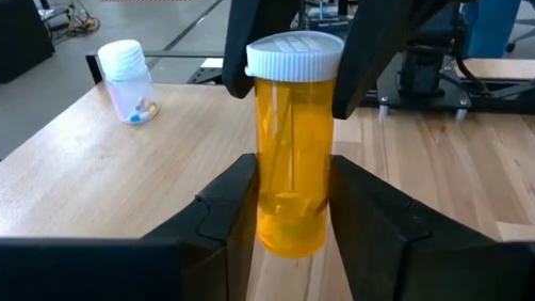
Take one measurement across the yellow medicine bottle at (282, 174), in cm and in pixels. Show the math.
Real span ≈ 6.5 cm
Edges: (275, 253), (296, 32)
Span in pixels = √((296 − 275)² + (253 − 32)²) = 222 px
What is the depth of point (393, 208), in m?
0.07
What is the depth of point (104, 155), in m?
0.25
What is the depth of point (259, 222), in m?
0.10
